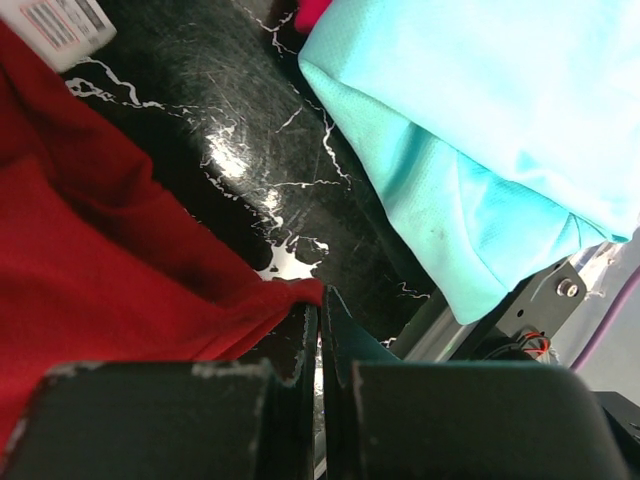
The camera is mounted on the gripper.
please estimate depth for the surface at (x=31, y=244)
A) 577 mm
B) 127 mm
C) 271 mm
B
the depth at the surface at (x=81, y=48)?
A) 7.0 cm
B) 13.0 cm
B
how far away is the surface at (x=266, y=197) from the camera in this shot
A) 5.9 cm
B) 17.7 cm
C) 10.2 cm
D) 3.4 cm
B
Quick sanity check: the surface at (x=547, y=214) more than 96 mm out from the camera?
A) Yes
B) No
A
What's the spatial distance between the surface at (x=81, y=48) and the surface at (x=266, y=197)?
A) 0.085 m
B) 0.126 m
A
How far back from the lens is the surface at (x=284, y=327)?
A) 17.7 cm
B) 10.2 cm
B
